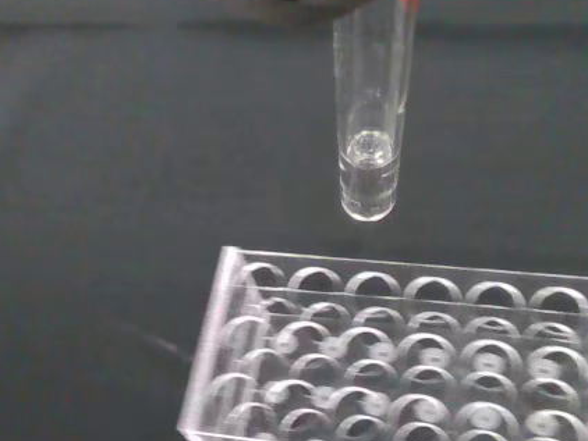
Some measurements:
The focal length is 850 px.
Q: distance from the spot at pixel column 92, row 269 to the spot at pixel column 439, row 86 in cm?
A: 21.8cm.
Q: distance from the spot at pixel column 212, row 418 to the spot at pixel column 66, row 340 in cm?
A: 12.1cm.
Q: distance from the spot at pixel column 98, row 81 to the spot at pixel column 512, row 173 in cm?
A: 25.6cm.
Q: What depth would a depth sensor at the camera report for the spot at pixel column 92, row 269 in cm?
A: 45.8cm.
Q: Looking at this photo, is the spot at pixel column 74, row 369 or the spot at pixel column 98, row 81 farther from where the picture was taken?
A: The spot at pixel column 98, row 81.
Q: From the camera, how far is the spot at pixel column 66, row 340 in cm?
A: 43.9cm.
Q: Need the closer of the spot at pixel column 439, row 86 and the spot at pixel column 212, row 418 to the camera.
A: The spot at pixel column 212, row 418.
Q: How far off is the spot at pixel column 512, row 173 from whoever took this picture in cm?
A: 44.7cm.
